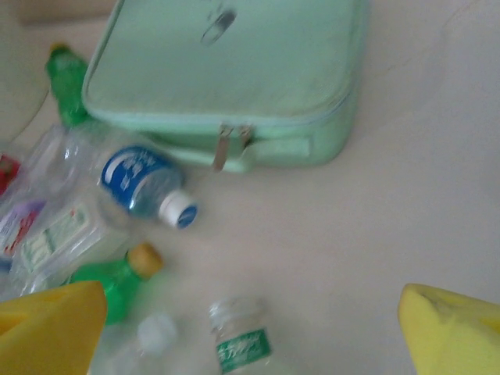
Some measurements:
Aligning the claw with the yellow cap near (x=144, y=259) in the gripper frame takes 92 mm to the left and 102 mm down.
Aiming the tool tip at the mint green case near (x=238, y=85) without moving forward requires 11 mm to the left and 35 mm up.
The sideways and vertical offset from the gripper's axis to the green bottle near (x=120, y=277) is 113 mm to the left and 115 mm down.
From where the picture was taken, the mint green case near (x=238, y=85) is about 246 mm away.
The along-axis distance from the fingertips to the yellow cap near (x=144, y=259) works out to 138 mm.
